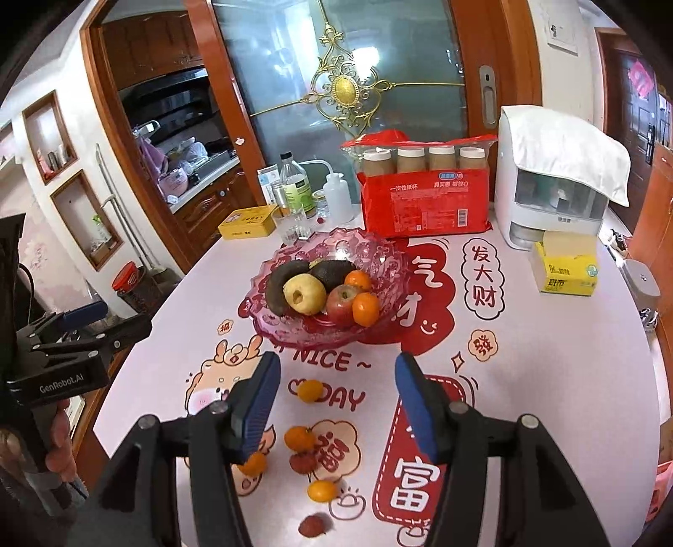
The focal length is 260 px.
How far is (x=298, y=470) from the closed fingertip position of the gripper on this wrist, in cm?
22.8

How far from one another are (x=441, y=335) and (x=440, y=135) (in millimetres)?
484

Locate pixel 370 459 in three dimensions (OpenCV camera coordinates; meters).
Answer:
(0.041, 0.210, 0.267)

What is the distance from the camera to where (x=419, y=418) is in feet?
0.262

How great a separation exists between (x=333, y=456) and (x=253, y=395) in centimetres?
26.6

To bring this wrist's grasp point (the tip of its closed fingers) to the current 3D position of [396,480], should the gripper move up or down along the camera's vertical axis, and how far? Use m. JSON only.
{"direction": "down", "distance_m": 0.192}

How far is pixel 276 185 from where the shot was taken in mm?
674

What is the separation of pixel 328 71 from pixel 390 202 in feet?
1.290

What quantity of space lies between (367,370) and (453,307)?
17.7 cm

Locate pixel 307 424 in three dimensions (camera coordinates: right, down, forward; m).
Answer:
(-0.041, 0.184, 0.317)

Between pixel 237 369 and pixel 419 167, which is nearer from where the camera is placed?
pixel 237 369

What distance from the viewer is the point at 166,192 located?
116.2 cm

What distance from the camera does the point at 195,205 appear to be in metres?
1.357

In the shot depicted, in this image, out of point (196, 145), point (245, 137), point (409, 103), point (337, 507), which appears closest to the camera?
point (337, 507)

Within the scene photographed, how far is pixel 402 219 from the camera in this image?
1.674 feet

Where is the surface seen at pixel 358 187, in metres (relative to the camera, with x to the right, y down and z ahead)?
(0.062, -0.299, 0.707)

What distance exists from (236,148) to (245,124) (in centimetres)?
9.6

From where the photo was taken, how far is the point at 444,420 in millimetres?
71

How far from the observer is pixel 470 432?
0.203ft

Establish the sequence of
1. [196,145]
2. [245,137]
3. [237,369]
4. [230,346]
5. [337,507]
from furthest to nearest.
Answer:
[196,145], [245,137], [230,346], [237,369], [337,507]

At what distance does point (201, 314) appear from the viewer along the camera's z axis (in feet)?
1.712

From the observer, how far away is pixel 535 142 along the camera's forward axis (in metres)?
0.275

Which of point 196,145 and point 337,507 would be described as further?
point 196,145

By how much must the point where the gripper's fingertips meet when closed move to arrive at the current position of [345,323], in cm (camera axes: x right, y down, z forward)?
(1.2, 1.4, 25.4)

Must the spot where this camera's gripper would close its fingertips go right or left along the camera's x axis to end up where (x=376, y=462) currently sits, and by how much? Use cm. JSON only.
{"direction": "right", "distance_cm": 4.7}

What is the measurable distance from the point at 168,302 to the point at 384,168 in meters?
0.627

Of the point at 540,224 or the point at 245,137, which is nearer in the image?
the point at 540,224
